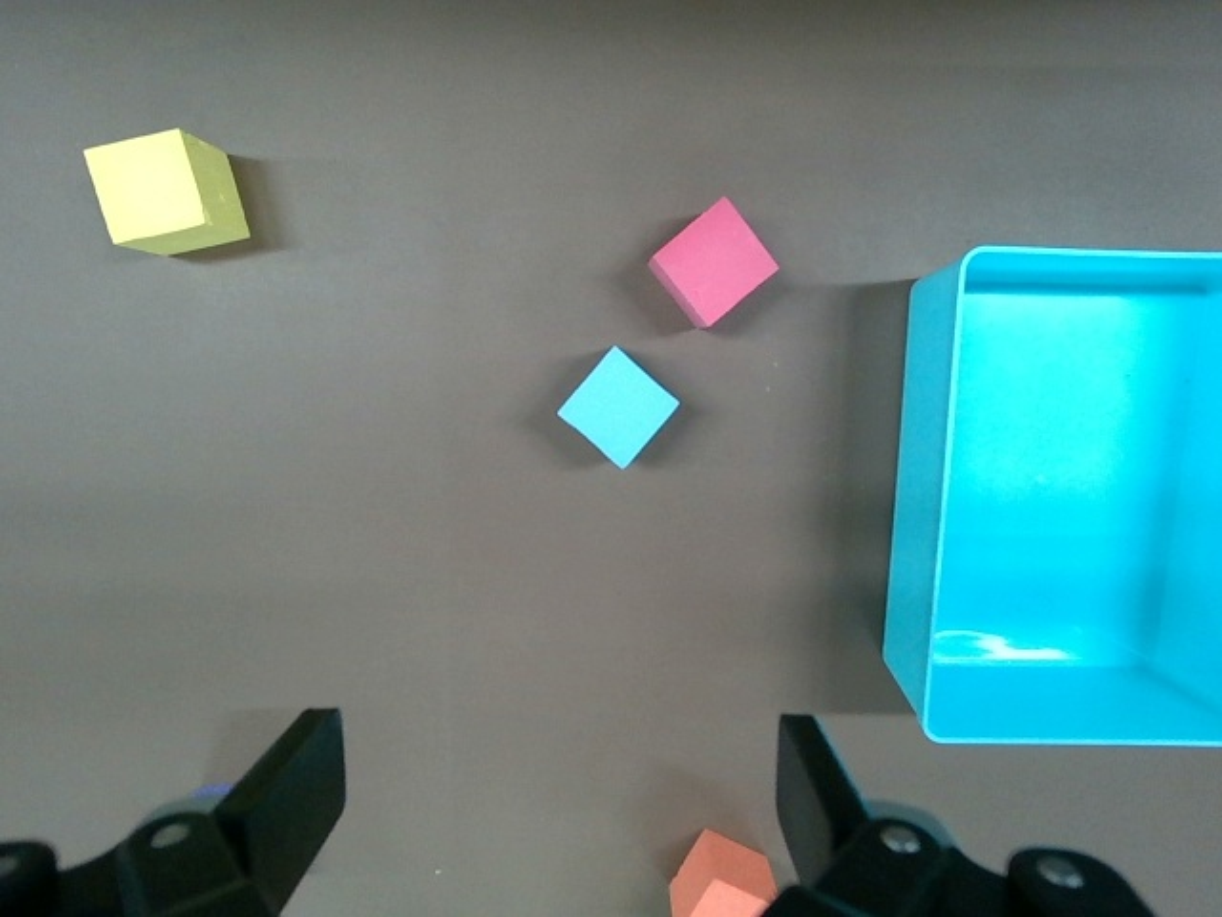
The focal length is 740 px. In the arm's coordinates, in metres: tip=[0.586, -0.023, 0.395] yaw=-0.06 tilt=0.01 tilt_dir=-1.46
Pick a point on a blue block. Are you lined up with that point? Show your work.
Blue block: at (617, 409)
Where the gripper would land: (595, 476)
Offset right in the picture ≈ 0.016 m
Offset up in the picture ≈ 0.053 m
Picture right, in the arm's axes = (cos(yaw), sin(yaw)) = (cos(-0.06), sin(-0.06)) = (0.998, -0.060)
Picture up, in the arm's axes = (-sin(yaw), cos(yaw)) = (0.060, 0.998)
Move = offset right * picture right + offset up * picture up = 0.016 * (0.998, -0.060) + 0.053 * (0.060, 0.998) = (0.019, 0.052) m
Goal = tip + move = (0.586, -0.023) + (0.019, 0.052) = (0.605, 0.029) m
Distance to move = sqrt(0.019^2 + 0.052^2) = 0.055 m
Lined up (within 0.02 m)? 0.055 >= 0.02, so no
